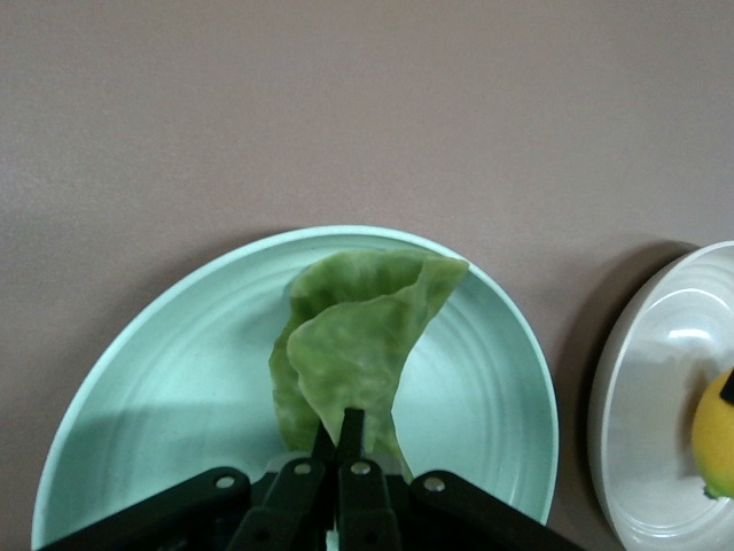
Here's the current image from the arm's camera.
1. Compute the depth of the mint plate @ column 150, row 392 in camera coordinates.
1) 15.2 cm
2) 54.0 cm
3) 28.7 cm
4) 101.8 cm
1
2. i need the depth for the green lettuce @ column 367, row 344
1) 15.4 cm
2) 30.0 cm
1
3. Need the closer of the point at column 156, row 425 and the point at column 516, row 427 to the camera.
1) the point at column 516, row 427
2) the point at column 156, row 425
2
